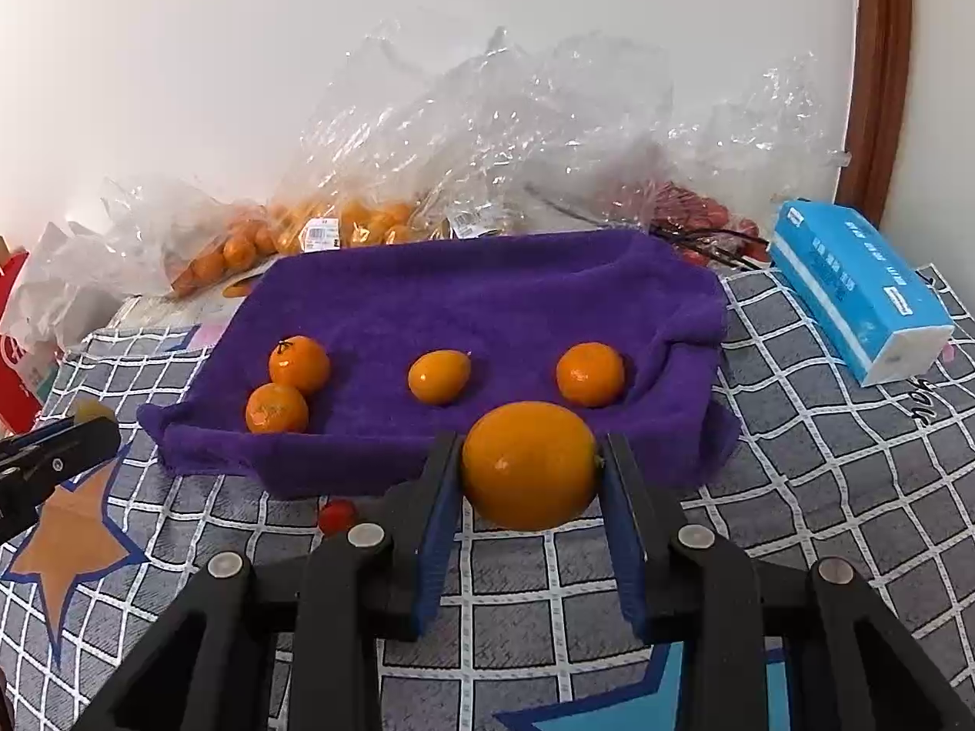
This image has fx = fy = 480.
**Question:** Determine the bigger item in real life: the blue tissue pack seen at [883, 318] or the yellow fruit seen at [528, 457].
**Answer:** blue tissue pack

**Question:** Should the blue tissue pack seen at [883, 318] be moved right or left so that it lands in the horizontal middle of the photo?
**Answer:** left

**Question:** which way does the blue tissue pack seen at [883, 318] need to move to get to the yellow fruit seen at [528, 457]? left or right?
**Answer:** left

